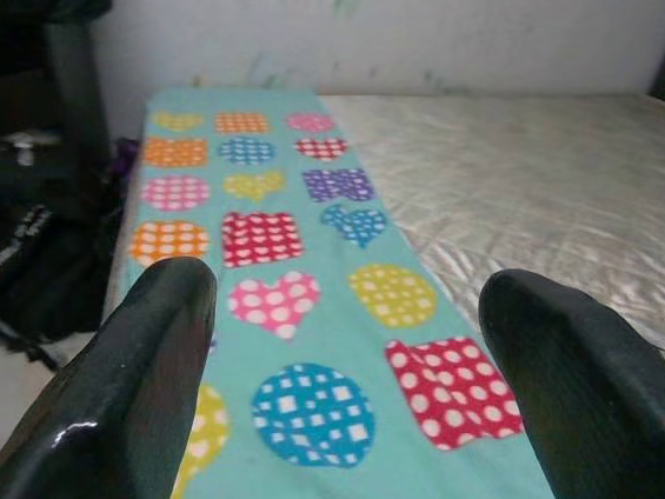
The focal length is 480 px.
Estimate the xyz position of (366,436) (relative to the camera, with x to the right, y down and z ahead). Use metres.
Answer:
(0.035, 0.195, 0.499)

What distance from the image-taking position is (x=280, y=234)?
796 millimetres

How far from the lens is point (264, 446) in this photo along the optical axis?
1.557 feet

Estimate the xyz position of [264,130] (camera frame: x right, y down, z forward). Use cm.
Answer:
(-16.8, -29.3, 116.3)

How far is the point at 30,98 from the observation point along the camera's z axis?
958 millimetres

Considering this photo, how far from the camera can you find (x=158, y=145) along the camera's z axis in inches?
40.56

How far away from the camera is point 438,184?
3.363ft

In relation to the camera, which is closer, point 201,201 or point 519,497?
point 519,497

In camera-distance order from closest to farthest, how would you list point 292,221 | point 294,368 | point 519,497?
point 519,497, point 294,368, point 292,221

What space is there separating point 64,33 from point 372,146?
0.72m

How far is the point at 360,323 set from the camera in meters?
0.64

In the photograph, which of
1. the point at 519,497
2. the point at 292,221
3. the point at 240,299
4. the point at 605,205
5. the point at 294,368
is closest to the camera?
the point at 519,497

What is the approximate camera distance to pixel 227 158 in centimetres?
102.0

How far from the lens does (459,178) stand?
3.465 ft

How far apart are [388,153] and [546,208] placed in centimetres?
37.1

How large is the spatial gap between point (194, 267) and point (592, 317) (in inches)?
2.82

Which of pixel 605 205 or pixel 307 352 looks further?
pixel 605 205

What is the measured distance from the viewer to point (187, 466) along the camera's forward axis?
1.482ft

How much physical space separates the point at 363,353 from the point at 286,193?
423 millimetres

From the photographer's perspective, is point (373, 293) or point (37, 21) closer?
point (373, 293)

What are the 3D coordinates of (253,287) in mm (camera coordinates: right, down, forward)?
(-113, 54, 679)

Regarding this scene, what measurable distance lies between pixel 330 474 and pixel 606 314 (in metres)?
0.43

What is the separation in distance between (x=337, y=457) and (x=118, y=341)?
0.45 metres
